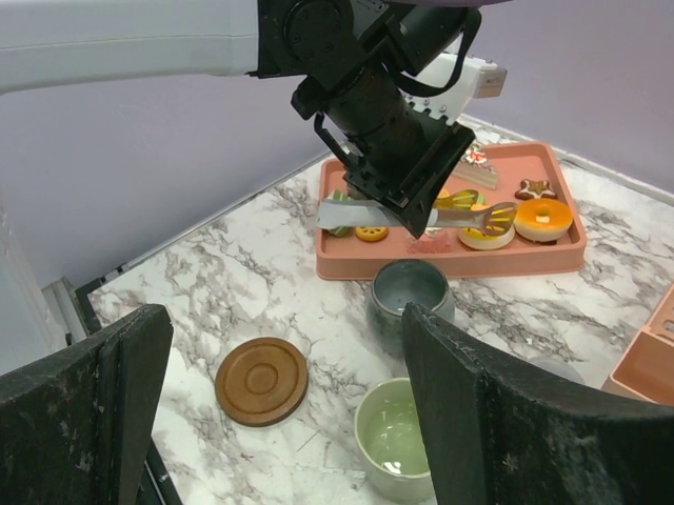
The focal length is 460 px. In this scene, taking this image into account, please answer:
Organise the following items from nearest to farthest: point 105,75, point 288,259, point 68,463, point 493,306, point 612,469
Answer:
point 612,469 → point 68,463 → point 105,75 → point 493,306 → point 288,259

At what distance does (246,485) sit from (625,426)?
18.60 inches

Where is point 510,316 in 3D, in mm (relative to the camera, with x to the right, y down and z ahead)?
(202, 75, 553)

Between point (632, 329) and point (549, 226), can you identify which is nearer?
point (632, 329)

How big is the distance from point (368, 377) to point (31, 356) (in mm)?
336

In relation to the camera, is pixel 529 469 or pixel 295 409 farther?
pixel 295 409

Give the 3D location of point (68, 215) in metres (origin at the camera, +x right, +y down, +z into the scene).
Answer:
(-0.394, -0.055, 0.639)

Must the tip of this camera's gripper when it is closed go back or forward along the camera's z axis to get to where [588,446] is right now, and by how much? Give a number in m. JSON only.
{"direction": "back", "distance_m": 0.094}

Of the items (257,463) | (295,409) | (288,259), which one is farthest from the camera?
(288,259)

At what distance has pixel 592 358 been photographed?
1.660 feet

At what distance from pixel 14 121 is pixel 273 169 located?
1.369 ft

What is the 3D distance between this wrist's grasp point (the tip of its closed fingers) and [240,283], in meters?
0.50

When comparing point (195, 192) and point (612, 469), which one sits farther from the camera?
point (195, 192)

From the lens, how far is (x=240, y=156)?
2.551 feet

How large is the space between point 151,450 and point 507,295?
452 millimetres

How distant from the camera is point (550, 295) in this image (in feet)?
1.86

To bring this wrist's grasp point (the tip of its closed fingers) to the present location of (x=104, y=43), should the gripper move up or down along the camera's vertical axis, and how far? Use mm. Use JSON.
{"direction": "up", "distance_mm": 137}

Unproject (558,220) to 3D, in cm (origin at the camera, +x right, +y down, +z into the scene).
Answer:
(27.0, -3.9, 58.2)

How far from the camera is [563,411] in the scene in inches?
2.50

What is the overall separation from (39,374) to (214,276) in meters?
0.58

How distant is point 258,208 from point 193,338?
0.828ft

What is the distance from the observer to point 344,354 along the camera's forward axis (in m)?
0.54

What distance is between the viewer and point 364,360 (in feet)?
1.75

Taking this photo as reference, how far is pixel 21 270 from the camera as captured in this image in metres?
0.33

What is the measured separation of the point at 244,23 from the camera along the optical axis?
10.43 inches

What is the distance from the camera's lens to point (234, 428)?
49.3 cm

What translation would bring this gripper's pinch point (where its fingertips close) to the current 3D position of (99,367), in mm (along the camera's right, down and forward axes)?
(-33, 5, -55)
